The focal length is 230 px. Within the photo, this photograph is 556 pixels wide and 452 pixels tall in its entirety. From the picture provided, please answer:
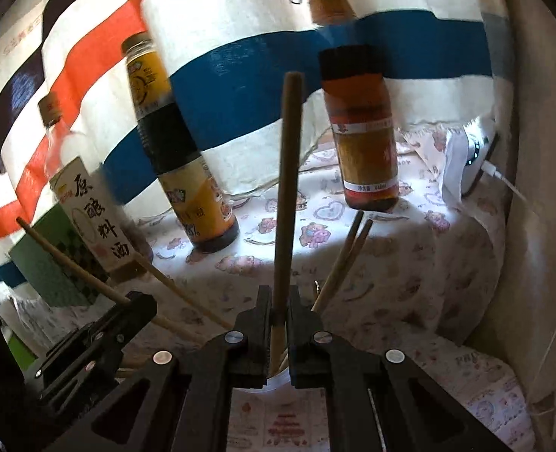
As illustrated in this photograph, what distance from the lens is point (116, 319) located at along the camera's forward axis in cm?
10.8

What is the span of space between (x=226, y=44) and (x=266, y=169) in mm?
96

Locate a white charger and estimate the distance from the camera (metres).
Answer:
[472,158], 0.175 metres

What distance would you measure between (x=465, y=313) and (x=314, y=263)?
0.910 feet

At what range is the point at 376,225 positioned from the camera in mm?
205

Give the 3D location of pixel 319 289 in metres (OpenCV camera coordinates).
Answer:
(0.040, 0.061, 0.217)

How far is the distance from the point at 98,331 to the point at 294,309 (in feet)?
0.381

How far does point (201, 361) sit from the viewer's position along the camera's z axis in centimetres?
6.5

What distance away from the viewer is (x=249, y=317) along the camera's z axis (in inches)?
3.70

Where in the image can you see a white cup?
(278, 381)

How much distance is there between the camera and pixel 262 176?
6.59 inches

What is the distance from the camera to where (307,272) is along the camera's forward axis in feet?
0.692

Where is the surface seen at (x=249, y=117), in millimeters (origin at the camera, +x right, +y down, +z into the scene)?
(-19, -73, 143)

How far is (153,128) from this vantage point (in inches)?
6.95

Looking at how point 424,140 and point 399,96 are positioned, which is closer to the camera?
point 399,96

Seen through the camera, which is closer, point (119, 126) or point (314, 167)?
point (119, 126)

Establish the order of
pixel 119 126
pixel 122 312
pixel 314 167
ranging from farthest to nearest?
pixel 314 167
pixel 119 126
pixel 122 312

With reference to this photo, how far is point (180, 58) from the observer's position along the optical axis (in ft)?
0.386

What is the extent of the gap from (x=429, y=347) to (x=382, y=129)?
0.258 m
